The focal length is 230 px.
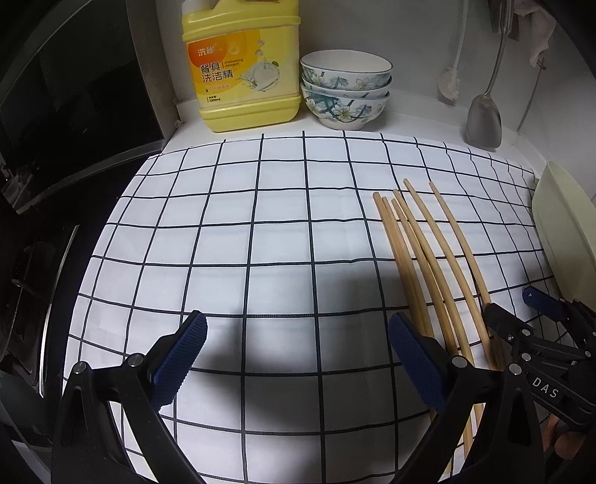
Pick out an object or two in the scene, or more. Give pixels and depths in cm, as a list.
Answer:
- loose chopsticks (421, 261): 16.3 cm
- checked cloth (231, 246): 17.5 cm

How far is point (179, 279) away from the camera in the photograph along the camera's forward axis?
0.159m

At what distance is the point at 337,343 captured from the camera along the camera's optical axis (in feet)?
0.442

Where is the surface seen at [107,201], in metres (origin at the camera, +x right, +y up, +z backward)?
(-0.256, 0.064, -0.223)

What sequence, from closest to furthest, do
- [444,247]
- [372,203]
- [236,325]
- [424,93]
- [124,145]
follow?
[236,325]
[444,247]
[372,203]
[124,145]
[424,93]

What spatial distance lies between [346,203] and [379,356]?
0.130 meters

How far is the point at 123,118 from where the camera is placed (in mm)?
223

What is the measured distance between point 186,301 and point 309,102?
0.263 meters

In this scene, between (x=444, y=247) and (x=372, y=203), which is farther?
(x=372, y=203)

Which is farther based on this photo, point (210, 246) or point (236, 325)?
point (210, 246)

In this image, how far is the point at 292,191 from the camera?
206mm

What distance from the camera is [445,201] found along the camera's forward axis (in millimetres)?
203

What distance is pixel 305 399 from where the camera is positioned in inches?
4.55

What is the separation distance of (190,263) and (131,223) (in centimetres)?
8.8

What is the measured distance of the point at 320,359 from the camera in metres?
0.129

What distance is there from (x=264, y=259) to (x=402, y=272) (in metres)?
0.105

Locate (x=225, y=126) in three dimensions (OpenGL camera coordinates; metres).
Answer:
(-0.099, 0.167, -0.270)

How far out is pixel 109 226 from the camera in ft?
0.563
